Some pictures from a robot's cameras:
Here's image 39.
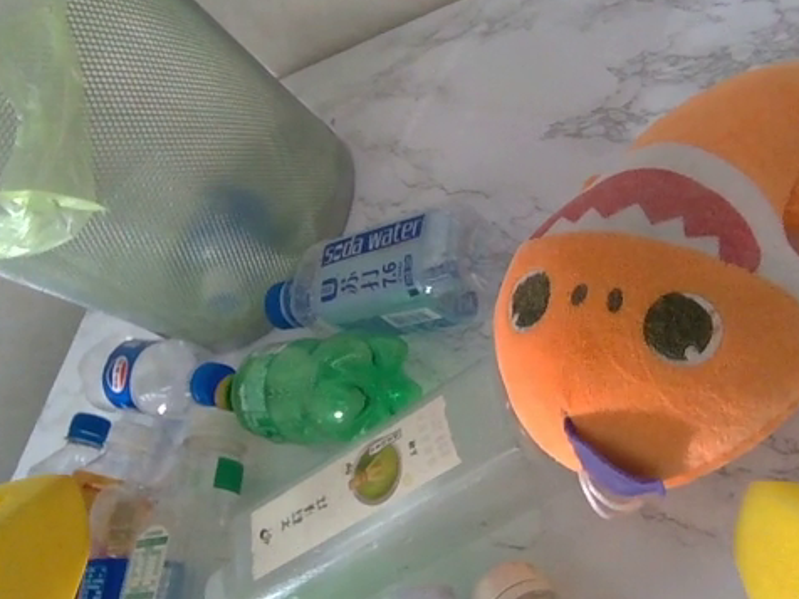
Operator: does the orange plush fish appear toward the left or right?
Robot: right
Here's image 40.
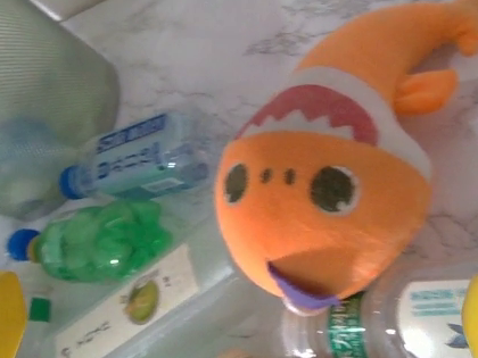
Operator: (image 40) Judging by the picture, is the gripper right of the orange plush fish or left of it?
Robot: left
